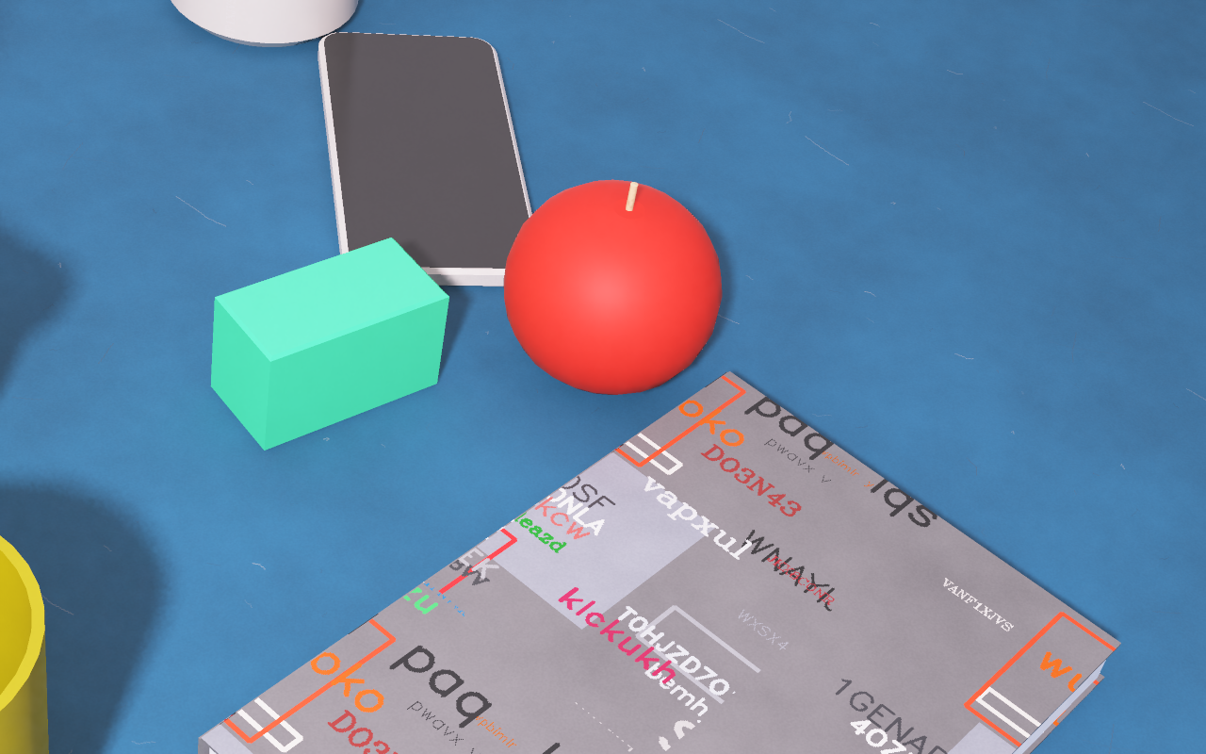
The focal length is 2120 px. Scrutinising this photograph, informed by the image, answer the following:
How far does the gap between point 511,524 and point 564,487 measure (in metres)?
0.03

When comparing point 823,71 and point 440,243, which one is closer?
point 440,243

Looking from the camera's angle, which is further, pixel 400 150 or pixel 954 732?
pixel 400 150

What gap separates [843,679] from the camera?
0.63m

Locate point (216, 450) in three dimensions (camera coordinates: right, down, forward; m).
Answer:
(-0.124, 0.024, 0.678)

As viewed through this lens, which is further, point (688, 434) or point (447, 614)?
point (688, 434)

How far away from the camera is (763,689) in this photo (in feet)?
2.03

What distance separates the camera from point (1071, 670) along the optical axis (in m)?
0.64

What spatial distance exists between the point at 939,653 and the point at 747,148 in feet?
0.90

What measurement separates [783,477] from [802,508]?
0.047ft

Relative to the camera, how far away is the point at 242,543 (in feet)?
2.14

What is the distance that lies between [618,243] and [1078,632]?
18.9cm

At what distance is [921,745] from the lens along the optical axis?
612 millimetres

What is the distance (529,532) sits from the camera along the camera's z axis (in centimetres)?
65.0

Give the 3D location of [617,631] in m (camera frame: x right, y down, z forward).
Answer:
(0.004, 0.075, 0.626)

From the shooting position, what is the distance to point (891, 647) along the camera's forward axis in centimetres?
63.8

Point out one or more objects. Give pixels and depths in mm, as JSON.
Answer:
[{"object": "phone", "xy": [423, 151], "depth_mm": 798}]

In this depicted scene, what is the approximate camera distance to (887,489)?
2.258 feet
